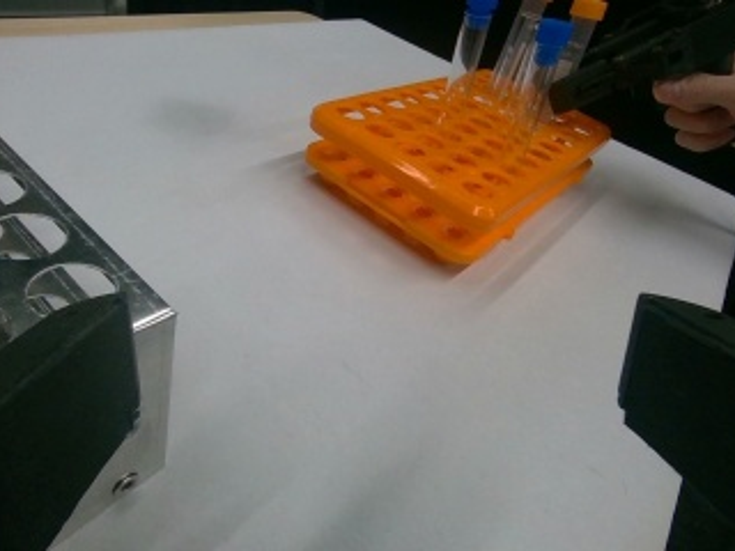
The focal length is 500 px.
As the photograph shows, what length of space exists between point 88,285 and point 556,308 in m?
0.248

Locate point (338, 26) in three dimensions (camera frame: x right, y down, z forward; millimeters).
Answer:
(-36, -310, 614)

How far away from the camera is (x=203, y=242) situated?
0.804ft

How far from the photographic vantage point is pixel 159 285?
0.706 ft

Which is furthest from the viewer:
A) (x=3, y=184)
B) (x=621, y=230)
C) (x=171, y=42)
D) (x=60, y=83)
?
(x=171, y=42)

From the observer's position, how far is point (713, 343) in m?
0.071

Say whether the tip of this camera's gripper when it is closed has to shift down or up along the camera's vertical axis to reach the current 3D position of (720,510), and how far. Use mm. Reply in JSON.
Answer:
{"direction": "down", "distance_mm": 25}

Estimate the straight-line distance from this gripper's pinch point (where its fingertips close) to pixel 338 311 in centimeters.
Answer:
12.6

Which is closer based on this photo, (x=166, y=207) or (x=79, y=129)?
(x=166, y=207)

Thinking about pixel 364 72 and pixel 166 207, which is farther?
pixel 364 72

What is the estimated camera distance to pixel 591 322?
28.9cm

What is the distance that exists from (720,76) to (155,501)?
407mm

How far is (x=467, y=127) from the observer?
33.4 centimetres

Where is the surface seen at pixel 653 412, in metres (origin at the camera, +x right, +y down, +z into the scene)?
(0.044, 0.021, 0.080)

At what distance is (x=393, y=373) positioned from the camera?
8.57 inches

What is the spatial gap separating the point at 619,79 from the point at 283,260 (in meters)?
0.264

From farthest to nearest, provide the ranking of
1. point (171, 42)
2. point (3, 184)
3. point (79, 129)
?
point (171, 42), point (79, 129), point (3, 184)

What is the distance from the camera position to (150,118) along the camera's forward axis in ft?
1.055

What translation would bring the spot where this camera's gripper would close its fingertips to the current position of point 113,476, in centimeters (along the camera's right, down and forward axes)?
(-7.1, 4.8, 1.6)

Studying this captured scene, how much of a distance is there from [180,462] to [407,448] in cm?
8.3

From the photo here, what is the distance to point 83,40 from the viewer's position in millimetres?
386

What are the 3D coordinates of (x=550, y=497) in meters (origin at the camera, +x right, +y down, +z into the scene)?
(0.069, 0.085, 0.194)

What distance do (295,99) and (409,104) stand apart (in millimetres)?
120

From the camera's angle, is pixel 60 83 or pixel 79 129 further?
pixel 60 83

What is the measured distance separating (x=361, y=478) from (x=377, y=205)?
15.8cm

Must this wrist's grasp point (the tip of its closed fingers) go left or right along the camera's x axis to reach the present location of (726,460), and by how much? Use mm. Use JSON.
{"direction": "right", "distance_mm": 45}

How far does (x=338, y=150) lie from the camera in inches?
11.86
